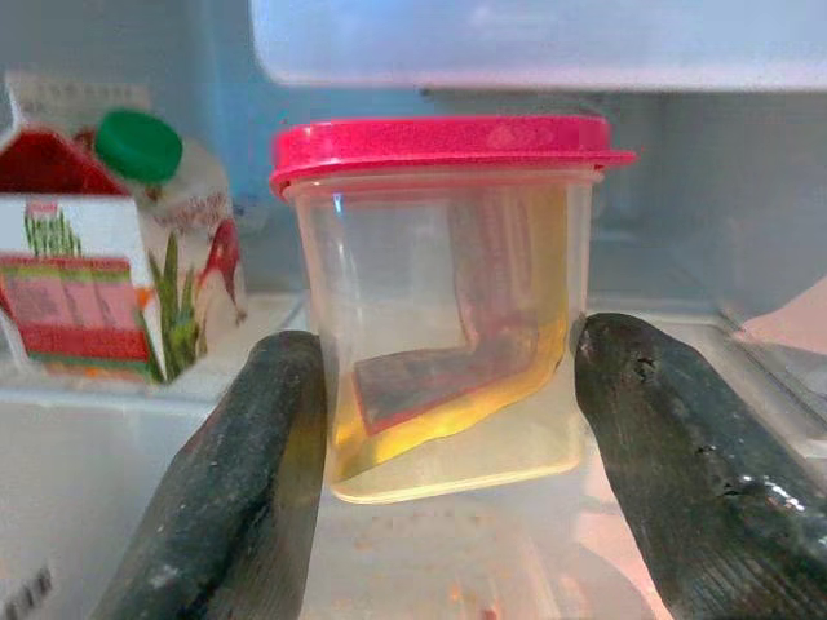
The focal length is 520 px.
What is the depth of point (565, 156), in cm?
8.5
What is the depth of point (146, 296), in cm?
18.9
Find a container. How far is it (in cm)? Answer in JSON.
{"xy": [443, 226], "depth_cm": 8.9}
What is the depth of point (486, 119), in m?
0.080
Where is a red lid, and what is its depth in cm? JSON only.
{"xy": [312, 149], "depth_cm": 8.2}
